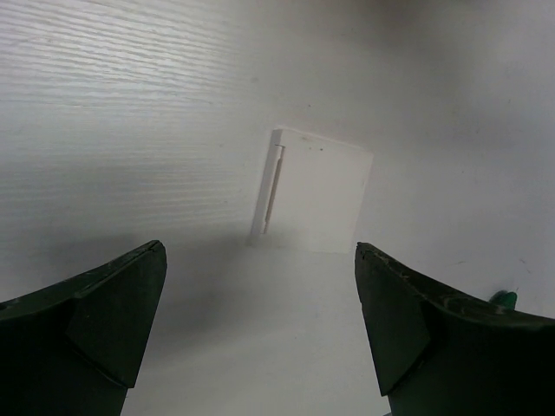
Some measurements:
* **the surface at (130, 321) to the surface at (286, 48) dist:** 17.3 cm
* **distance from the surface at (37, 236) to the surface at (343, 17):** 21.9 cm
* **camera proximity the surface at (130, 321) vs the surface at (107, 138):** The surface at (130, 321)
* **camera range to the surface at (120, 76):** 17.1 cm
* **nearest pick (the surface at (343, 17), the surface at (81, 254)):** The surface at (81, 254)
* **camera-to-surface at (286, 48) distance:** 20.5 cm
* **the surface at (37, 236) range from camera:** 17.1 cm
